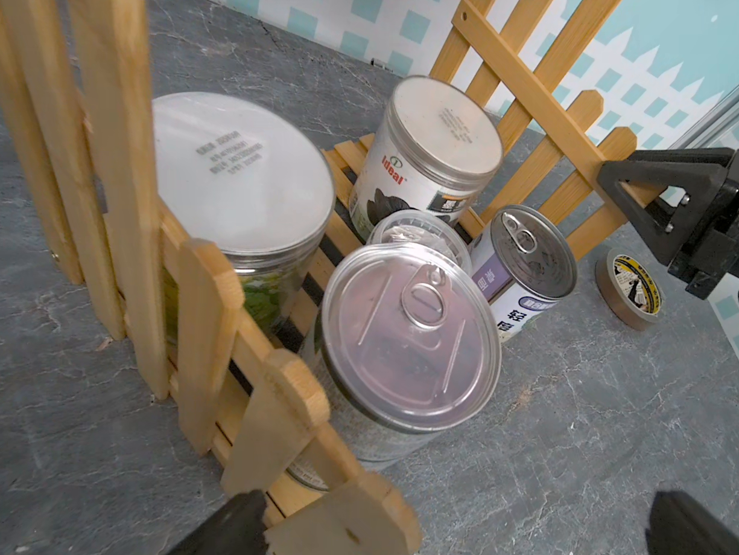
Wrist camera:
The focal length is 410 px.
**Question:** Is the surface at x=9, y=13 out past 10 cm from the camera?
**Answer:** Yes.

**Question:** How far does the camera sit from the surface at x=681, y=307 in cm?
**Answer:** ~49.3 cm.

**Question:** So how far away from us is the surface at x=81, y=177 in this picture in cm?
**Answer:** ~15.9 cm.

